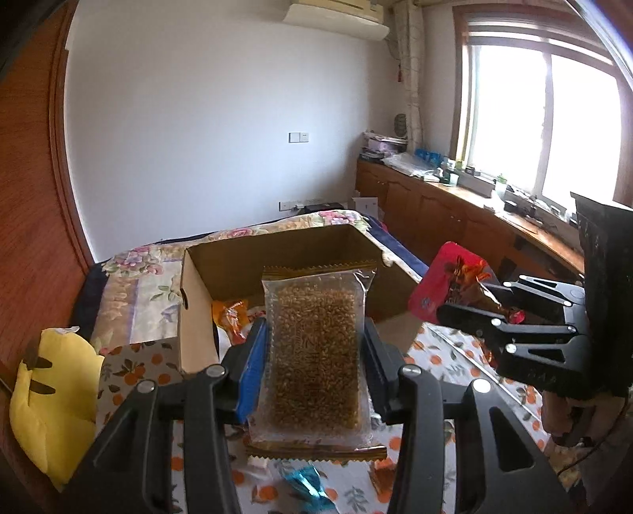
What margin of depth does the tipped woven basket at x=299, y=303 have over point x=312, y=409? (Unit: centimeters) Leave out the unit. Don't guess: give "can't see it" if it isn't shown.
can't see it
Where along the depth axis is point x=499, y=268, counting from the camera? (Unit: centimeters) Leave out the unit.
111.0
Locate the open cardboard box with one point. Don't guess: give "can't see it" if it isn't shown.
x=221, y=261
